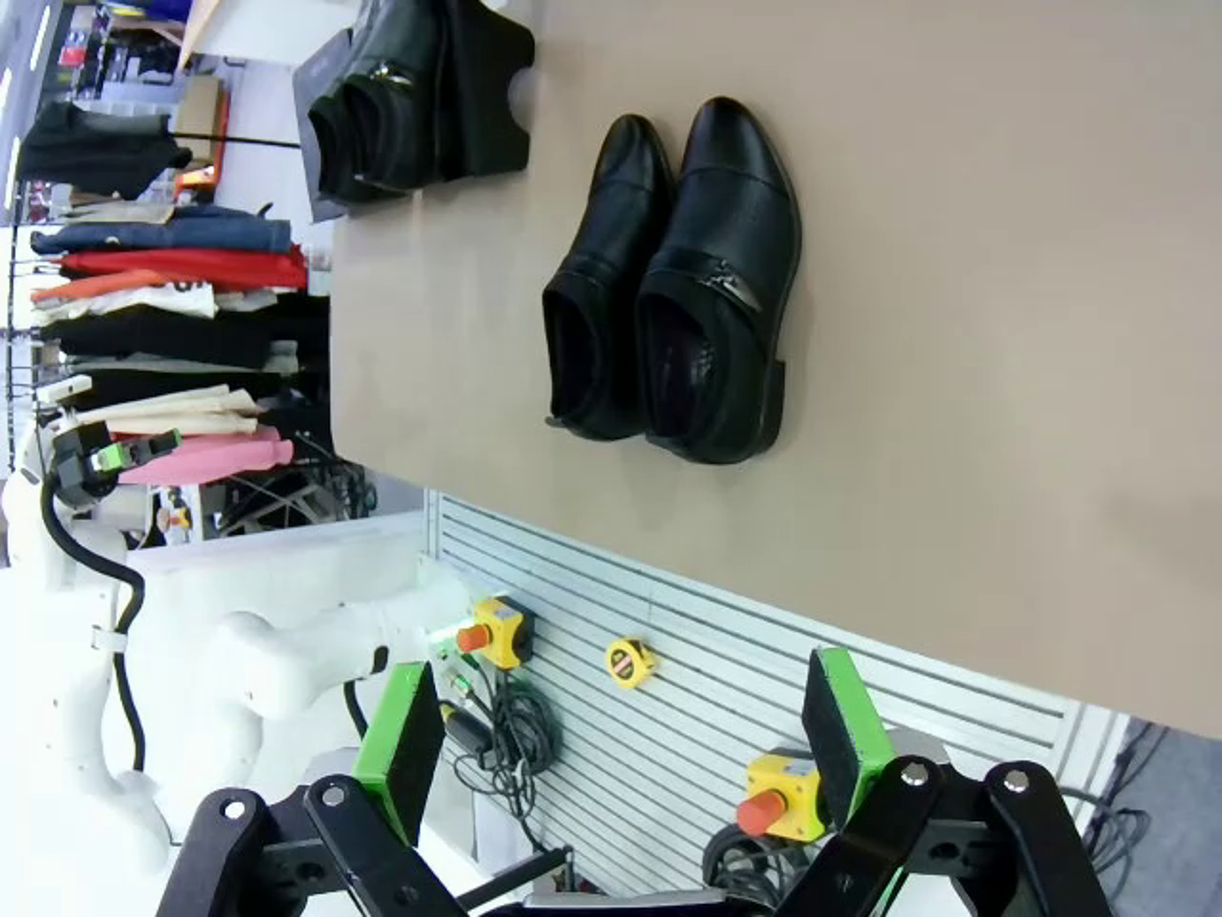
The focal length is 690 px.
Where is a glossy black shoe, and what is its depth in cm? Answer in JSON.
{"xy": [718, 277], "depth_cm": 43.5}
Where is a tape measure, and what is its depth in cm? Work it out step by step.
Pixel: (631, 663)
Edge pixels: (611, 644), (644, 677)
Size in pixels = sqrt((644 - 611)^2 + (677 - 644)^2) = 47 px
Actual size: about 5.7 cm
Depth = focal length * actual size / size in pixels = 690 * 5.7 / 47 = 83.7 cm
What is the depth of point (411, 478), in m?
0.90
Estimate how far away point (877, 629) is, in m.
0.46
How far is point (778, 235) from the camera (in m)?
0.45
